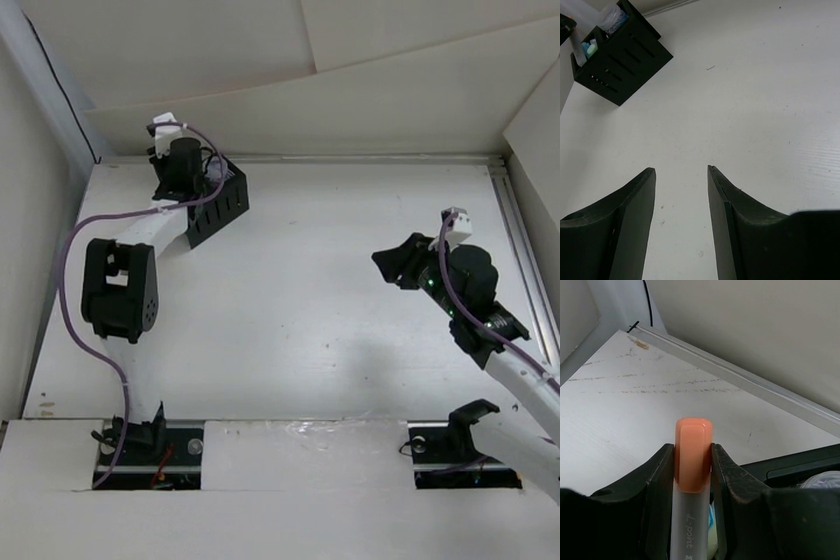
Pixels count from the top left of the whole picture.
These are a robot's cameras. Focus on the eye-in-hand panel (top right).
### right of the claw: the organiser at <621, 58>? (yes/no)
No.

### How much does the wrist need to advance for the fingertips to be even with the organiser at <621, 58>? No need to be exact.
About 15 in, forward only.

